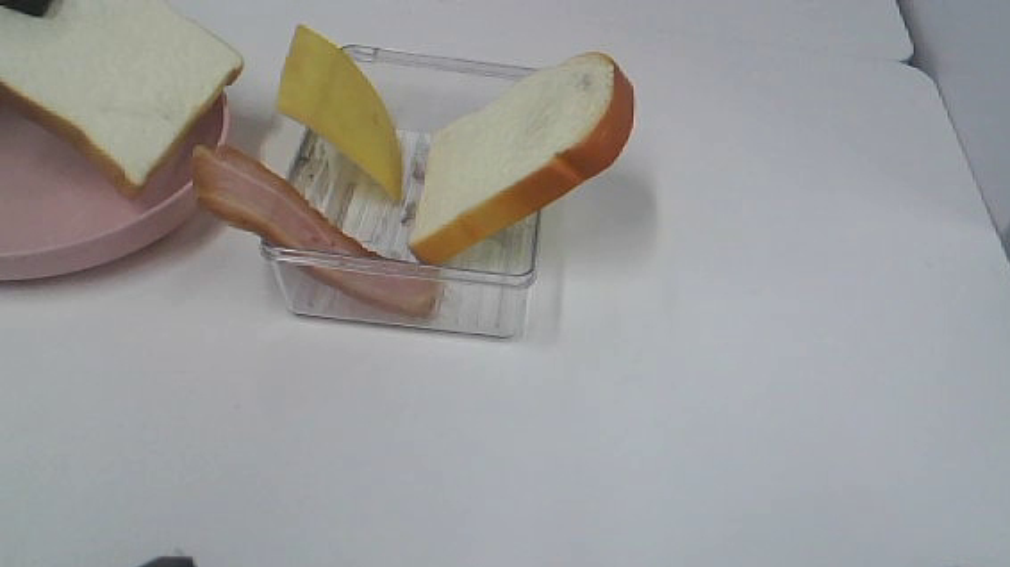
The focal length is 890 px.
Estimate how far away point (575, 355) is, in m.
0.457
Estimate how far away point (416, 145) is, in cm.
55.5
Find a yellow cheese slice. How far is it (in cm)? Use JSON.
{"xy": [327, 93], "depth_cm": 49.1}
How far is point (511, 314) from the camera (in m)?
0.446
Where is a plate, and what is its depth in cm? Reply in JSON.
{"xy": [65, 218], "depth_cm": 47.7}
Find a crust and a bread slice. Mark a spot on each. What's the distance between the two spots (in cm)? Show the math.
Crust: at (580, 161), depth ≈ 42.8 cm
Bread slice: at (557, 129), depth ≈ 44.4 cm
Difference across the image ≈ 2.3 cm
Depth difference = 44.4 − 42.8 = 1.6 cm
Distance = √(difference across the image² + depth difference²) = √(2.3² + 1.6²) = 2.8 cm
